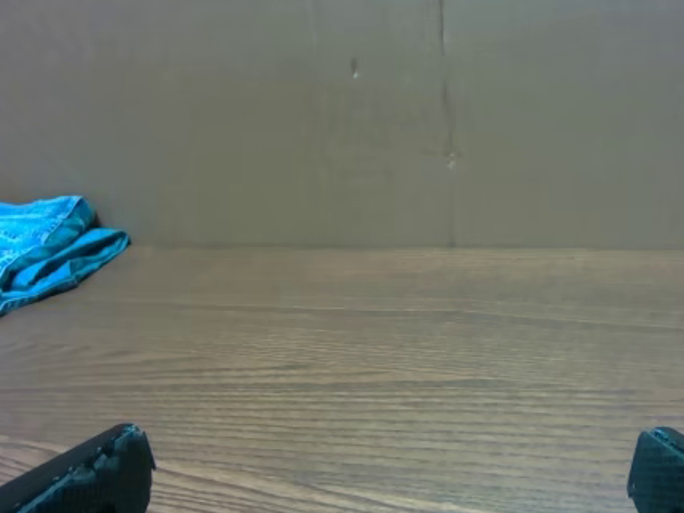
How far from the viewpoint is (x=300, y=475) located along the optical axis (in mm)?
338

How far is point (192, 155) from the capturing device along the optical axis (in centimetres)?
70.0

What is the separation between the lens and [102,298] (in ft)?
2.118

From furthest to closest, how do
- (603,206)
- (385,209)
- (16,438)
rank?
(385,209) > (603,206) > (16,438)

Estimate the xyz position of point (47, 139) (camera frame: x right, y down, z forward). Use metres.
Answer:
(-0.416, -0.166, 0.775)

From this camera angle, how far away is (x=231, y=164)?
0.685 meters

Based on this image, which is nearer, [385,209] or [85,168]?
[385,209]

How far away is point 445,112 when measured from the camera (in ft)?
1.855

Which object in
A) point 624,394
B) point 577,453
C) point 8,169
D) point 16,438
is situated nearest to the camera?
point 577,453

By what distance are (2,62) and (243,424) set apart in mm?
642

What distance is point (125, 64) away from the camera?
2.209 ft

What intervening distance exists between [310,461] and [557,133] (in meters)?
0.413

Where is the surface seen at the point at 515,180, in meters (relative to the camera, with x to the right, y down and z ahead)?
(0.197, -0.086, 0.571)

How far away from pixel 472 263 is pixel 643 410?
273 millimetres

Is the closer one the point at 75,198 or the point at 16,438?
the point at 16,438

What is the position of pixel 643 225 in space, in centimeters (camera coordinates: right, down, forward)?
(33.4, -3.5, 54.2)

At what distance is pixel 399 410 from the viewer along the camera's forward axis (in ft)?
1.242

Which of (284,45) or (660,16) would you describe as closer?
(660,16)

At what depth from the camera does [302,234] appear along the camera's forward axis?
696 millimetres

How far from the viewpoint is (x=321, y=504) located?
31.4cm

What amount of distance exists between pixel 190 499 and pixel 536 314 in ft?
1.056

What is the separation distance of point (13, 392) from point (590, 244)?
1.962ft

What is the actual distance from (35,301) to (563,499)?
632 mm
